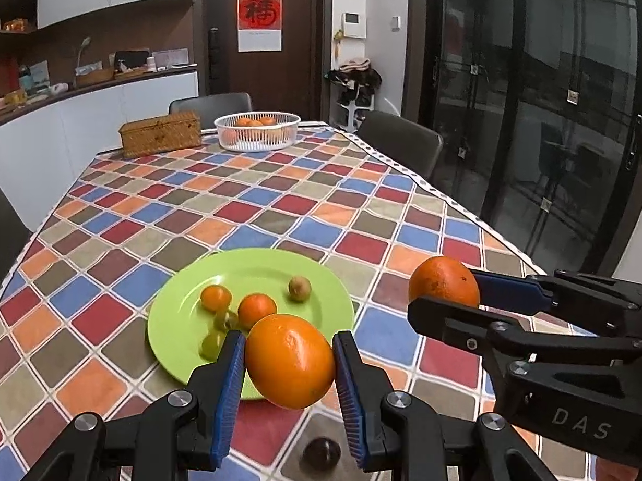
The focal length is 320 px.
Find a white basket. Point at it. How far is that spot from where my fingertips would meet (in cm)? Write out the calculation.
Where the fingertips would meet: pixel (288, 342), depth ≈ 13.1 cm
White basket: pixel (267, 138), depth ≈ 86.4 cm
Forward = object depth − fingertip depth = 86.4 − 13.1 = 73.3 cm
Right of the fingertips ≈ -6.0 cm
Down from the fingertips ≈ -37.6 cm
Total distance = √(forward² + right² + down²) = √(73.3² + (-6.0)² + (-37.6)²) = 82.6 cm
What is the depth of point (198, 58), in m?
1.759
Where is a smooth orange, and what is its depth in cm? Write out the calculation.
Pixel: (256, 305)
Opposite edges: (238, 318), (271, 297)
Apparent size = √((271 − 238)² + (318 − 297)²) = 39 px
Real size ≈ 3.9 cm
Depth = focal length × real size ÷ apparent size = 320 × 3.9 ÷ 39 = 32.0 cm
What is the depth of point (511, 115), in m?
1.098
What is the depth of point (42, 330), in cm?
31.0
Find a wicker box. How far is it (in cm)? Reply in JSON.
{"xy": [177, 131], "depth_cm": 86.5}
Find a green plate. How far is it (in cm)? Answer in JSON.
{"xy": [177, 321], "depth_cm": 32.2}
